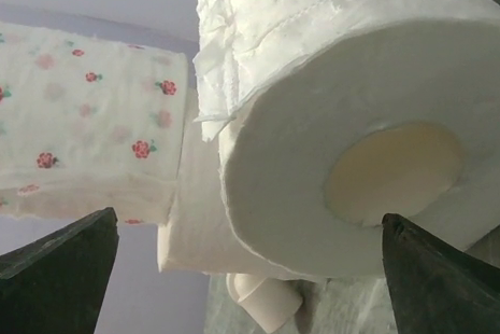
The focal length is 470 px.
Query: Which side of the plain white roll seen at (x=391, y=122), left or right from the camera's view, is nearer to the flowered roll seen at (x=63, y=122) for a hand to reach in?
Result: left
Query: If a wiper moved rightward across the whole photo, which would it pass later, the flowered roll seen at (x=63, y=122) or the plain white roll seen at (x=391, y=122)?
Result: the plain white roll
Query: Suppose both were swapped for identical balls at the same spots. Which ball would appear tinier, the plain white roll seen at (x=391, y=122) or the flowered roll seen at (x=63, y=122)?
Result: the flowered roll
